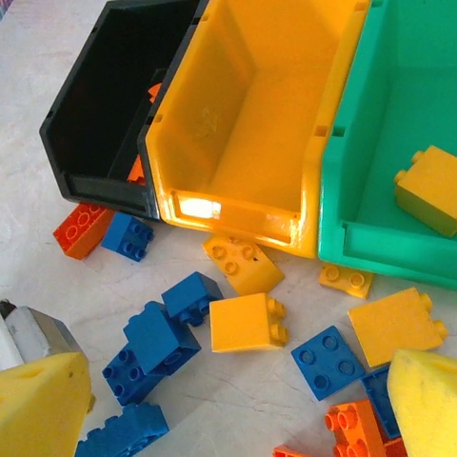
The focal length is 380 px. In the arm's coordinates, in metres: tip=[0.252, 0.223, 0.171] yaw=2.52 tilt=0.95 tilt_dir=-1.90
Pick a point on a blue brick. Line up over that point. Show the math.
Blue brick: pixel (327, 364)
Spot straight below the gripper: (329, 387)
Gap right in the picture: about 0.001 m
Gap up in the picture: about 0.013 m
Picture right, in the arm's axes = (cos(yaw), sin(yaw)) = (cos(2.52), sin(2.52)) = (-0.813, 0.582)
Picture up, in the arm's axes = (-sin(yaw), cos(yaw)) = (-0.582, -0.813)
Move = gap right * picture right + gap up * picture up = 0.001 * (-0.813, 0.582) + 0.013 * (-0.582, -0.813) = (-0.008, -0.010) m
Target = tip + move = (0.252, 0.223) + (-0.008, -0.010) = (0.244, 0.213) m
Length of the move = sqrt((-0.008)^2 + (-0.010)^2) = 0.013 m
Lined up before moving (within 0.02 m)? 0.013 < 0.02, so yes
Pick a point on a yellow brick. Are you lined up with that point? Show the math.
Yellow brick: pixel (389, 324)
Spot straight below the gripper: (329, 387)
Gap right in the picture: about 0.037 m
Gap up in the picture: about 0.030 m
Picture right, in the arm's axes = (cos(yaw), sin(yaw)) = (cos(2.52), sin(2.52)) = (-0.813, 0.582)
Picture up, in the arm's axes = (-sin(yaw), cos(yaw)) = (-0.582, -0.813)
Move = gap right * picture right + gap up * picture up = 0.037 * (-0.813, 0.582) + 0.030 * (-0.582, -0.813) = (-0.048, -0.003) m
Target = tip + move = (0.252, 0.223) + (-0.048, -0.003) = (0.204, 0.220) m
Length of the move = sqrt((-0.048)^2 + (-0.003)^2) = 0.048 m
Lined up (within 0.02 m)? 0.048 >= 0.02, so no
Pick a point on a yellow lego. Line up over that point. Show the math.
Yellow lego: pixel (442, 189)
Spot straight below the gripper: (329, 387)
Gap right in the picture: about 0.077 m
Gap up in the picture: about 0.100 m
Picture right, in the arm's axes = (cos(yaw), sin(yaw)) = (cos(2.52), sin(2.52)) = (-0.813, 0.582)
Picture up, in the arm's axes = (-sin(yaw), cos(yaw)) = (-0.582, -0.813)
Move = gap right * picture right + gap up * picture up = 0.077 * (-0.813, 0.582) + 0.100 * (-0.582, -0.813) = (-0.121, -0.036) m
Target = tip + move = (0.252, 0.223) + (-0.121, -0.036) = (0.131, 0.187) m
Length of the move = sqrt((-0.121)^2 + (-0.036)^2) = 0.126 m
Lined up before moving (within 0.02 m)? 0.126 >= 0.02, so no
